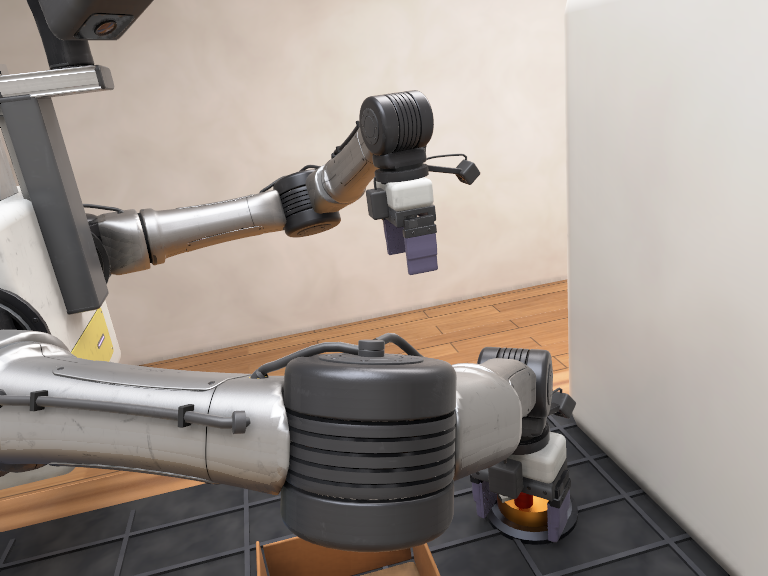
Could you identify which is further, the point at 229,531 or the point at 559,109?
the point at 559,109

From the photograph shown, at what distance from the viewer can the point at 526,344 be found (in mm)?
3117

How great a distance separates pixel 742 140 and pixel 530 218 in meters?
3.35

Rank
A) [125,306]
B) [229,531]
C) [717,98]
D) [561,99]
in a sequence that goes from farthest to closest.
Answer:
1. [561,99]
2. [125,306]
3. [229,531]
4. [717,98]

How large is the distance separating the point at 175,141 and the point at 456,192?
1623mm

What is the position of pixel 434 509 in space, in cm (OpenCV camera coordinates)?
(2.7, 11.6, 30.9)

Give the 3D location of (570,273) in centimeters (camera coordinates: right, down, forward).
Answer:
(24.9, -1.9, 78.8)

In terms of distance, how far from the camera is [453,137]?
3470mm

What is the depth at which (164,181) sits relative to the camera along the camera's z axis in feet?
10.43

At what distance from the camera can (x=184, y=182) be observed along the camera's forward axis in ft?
10.52

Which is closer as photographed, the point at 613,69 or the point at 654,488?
the point at 613,69

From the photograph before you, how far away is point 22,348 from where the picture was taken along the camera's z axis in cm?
41.1

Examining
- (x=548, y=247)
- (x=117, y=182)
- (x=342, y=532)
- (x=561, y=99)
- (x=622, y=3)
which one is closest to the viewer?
(x=342, y=532)

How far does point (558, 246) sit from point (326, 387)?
375.3 centimetres

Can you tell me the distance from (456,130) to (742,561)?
10.278ft

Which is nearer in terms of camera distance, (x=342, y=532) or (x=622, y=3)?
(x=342, y=532)

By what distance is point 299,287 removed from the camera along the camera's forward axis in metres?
3.54

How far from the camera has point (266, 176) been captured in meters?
3.29

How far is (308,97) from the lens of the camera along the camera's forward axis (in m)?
3.22

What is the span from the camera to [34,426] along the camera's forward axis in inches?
14.60

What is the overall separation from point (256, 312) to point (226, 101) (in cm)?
120.4

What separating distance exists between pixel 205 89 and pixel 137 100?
0.35m

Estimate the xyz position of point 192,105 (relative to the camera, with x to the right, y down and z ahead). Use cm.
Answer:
(-100.6, -95.9, 309.8)
